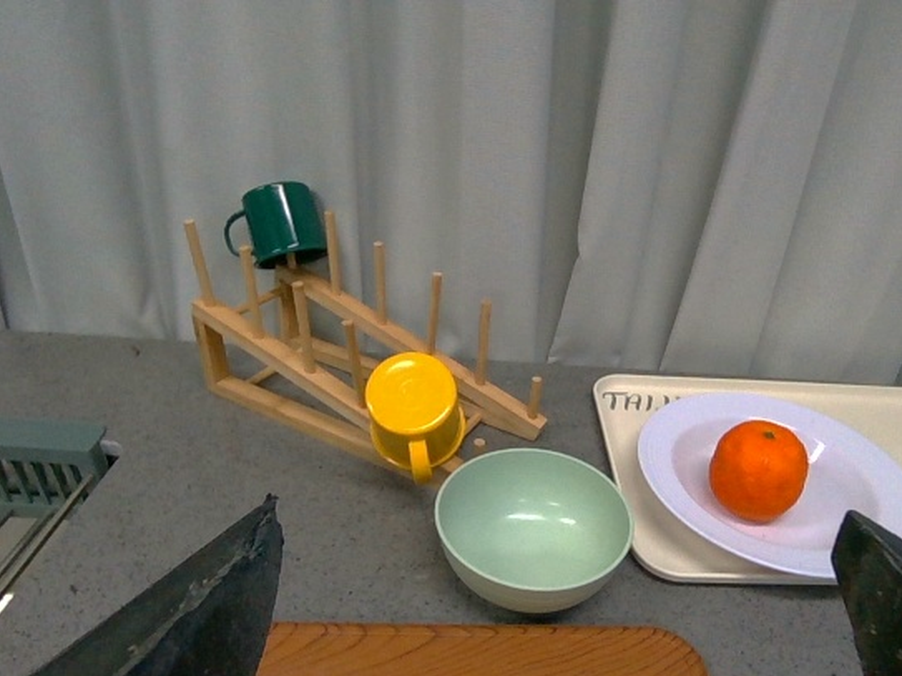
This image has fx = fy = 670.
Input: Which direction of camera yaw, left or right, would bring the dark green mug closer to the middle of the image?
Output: left
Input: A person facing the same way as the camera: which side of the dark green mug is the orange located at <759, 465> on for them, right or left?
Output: right
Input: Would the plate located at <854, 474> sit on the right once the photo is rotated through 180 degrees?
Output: no
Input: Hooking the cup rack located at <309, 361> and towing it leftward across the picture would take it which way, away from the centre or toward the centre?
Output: away from the centre
